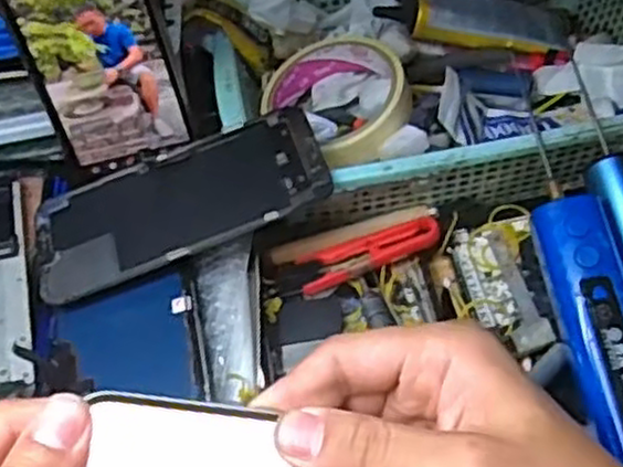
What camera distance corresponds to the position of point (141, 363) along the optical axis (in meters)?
0.391

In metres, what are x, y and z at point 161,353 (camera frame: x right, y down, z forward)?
(-0.072, 0.058, 0.393)

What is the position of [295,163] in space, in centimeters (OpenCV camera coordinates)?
(-0.8, -3.6, 42.2)

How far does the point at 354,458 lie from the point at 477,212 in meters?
0.252

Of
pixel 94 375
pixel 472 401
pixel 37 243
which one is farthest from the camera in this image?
pixel 37 243

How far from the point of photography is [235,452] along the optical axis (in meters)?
0.267

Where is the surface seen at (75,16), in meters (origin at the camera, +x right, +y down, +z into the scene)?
(-0.120, -0.112, 0.422)

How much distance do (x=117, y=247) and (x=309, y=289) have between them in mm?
106

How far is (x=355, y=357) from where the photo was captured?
272mm

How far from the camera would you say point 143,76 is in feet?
1.476

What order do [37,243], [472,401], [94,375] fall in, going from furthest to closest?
[37,243] > [94,375] > [472,401]

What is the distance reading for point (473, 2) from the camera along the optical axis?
506mm

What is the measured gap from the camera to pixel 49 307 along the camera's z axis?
410mm

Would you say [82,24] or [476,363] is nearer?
[476,363]

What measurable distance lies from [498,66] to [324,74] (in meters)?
0.114

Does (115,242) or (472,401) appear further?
(115,242)

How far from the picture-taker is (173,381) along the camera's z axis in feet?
1.259

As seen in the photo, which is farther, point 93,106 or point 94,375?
point 93,106

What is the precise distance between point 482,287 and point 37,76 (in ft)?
0.882

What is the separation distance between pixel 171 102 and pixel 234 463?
0.254 meters

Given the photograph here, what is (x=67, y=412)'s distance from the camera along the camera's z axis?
252 mm

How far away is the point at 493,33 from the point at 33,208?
0.971 ft

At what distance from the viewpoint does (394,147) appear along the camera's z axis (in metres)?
0.455
